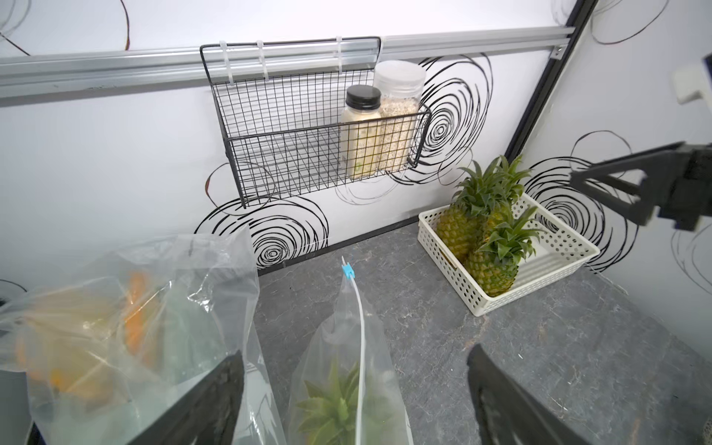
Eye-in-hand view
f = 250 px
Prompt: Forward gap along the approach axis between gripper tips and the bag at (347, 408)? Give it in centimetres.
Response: 8.1 centimeters

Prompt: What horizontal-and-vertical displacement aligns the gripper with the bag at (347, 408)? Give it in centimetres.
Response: Left 0.6 centimeters, down 17.6 centimeters

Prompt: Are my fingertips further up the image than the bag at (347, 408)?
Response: Yes

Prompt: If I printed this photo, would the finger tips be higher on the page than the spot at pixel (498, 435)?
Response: Yes

